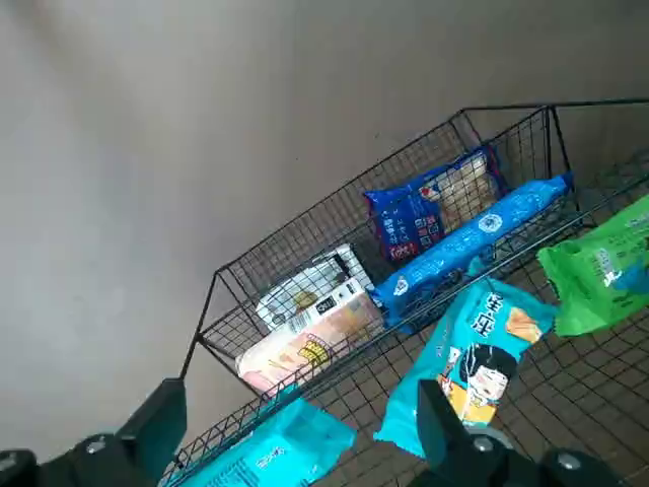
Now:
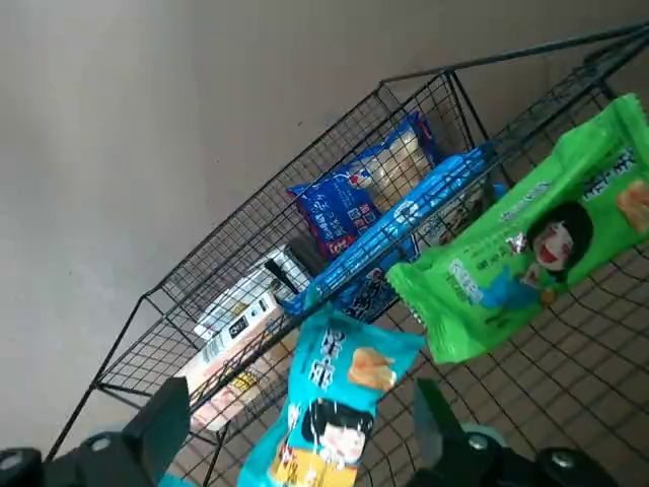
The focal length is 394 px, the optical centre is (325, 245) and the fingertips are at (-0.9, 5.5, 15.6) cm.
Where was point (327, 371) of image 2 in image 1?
[490, 322]
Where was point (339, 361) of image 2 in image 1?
[498, 315]
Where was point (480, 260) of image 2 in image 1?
[620, 250]
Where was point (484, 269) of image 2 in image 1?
[622, 257]
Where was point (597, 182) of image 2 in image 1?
out of view
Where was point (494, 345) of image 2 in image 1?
[614, 321]
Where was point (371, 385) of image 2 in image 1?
[523, 336]
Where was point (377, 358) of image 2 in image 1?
[527, 317]
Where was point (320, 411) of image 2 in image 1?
[476, 355]
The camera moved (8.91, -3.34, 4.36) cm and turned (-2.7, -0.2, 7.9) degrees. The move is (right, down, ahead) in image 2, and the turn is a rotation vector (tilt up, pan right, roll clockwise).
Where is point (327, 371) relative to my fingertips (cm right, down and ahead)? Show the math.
In image 1: (490, 322)
Lens distortion: small
Without the rotation = (490, 322) rotated by (2.7, 0.2, -7.9) degrees = (498, 280)
Shift in x = 498 − 327 = 171 px
Pixels from centre = 498 − 325 = 173 px
Depth = (focal length × move right − pixels from centre × move ahead) ÷ shift = (394 × 8.91 − 173 × 4.36) ÷ 171 = (3510.54 − 754.28) ÷ 171 = 2756.26 ÷ 171 = 16.1 cm
Right of the camera = (x − centre x) × depth ÷ focal length = (327 − 325) × 16.1 ÷ 394 = 0.1 cm
Down from the camera = (y − centre y) × depth ÷ focal length = (371 − 245) × 16.1 ÷ 394 = 5.1 cm
From the fingertips = (right, down, depth) − fingertips = (0.1, 5.1, 16.1) − (-0.9, 5.5, 15.6) = (1.0, -0.4, 0.5) cm
Between the fingers? maybe
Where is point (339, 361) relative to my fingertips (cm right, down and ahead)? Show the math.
In image 1: (498, 315)
Lens distortion: small
Without the rotation = (498, 315) rotated by (2.7, 0.2, -7.9) degrees = (505, 272)
Shift in x = 505 − 339 = 166 px
Pixels from centre = 505 − 325 = 180 px
Depth = (focal length × move right − pixels from centre × move ahead) ÷ shift = (394 × 8.91 − 180 × 4.36) ÷ 166 = (3510.54 − 784.8) ÷ 166 = 2725.74 ÷ 166 = 16.4 cm
Right of the camera = (x − centre x) × depth ÷ focal length = (339 − 325) × 16.4 ÷ 394 = 0.6 cm
Down from the camera = (y − centre y) × depth ÷ focal length = (361 − 245) × 16.4 ÷ 394 = 4.8 cm
From the fingertips = (right, down, depth) − fingertips = (0.6, 4.8, 16.4) − (-0.9, 5.5, 15.6) = (1.5, -0.7, 0.8) cm
Between the fingers? maybe
